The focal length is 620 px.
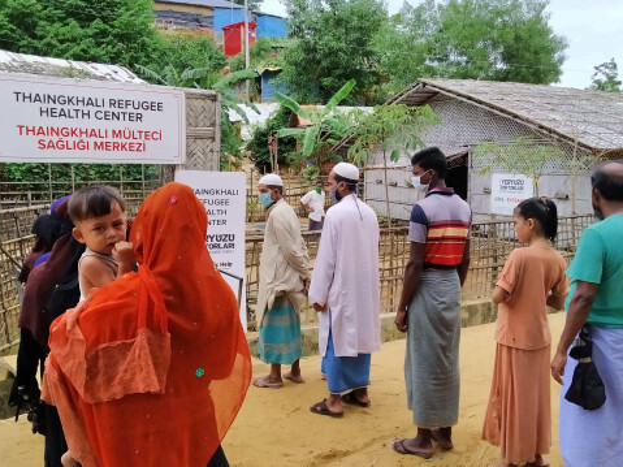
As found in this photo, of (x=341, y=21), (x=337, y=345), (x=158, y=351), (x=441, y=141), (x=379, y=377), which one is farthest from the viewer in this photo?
(x=341, y=21)

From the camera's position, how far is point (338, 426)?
4160mm

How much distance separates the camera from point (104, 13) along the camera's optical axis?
21.6 m

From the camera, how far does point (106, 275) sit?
7.43 feet

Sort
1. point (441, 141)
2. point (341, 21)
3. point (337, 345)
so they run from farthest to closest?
point (341, 21) > point (441, 141) > point (337, 345)

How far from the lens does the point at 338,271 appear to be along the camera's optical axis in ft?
14.0

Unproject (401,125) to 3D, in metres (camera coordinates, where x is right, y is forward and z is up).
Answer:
(2.10, 14.51, 2.53)

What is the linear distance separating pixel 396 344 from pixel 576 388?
4119 millimetres

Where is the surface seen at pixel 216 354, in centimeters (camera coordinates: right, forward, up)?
(-34, 218, -43)

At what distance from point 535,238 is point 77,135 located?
342 centimetres

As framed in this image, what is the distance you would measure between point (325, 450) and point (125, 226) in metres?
2.11

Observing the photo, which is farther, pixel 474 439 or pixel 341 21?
pixel 341 21

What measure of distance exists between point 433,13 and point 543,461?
2857 cm

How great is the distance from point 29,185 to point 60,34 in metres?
9.97

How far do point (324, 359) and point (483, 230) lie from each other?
609 centimetres

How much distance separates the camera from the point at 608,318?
276 centimetres

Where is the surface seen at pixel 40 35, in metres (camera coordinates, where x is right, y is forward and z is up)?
(-9.54, 21.57, 6.97)

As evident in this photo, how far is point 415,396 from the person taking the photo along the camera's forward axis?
3.63m

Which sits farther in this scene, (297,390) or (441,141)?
(441,141)

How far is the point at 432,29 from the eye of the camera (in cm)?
2884

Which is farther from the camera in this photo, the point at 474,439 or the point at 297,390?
the point at 297,390

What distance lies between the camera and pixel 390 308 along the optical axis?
7.80m

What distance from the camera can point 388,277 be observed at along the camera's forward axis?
7800 mm
